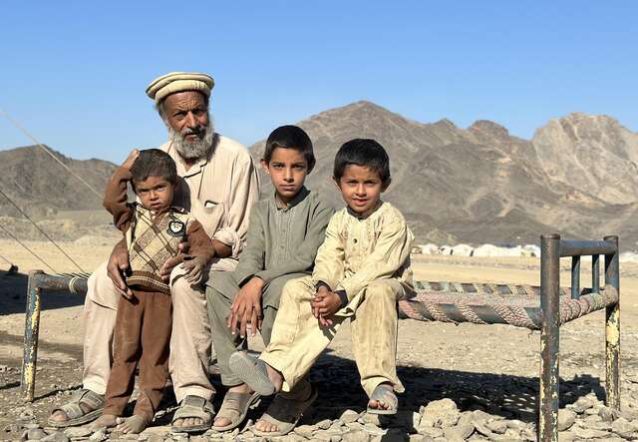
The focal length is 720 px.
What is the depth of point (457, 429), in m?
3.902
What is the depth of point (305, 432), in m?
3.846
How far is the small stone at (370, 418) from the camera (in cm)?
403.1
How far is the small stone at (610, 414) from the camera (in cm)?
430.1
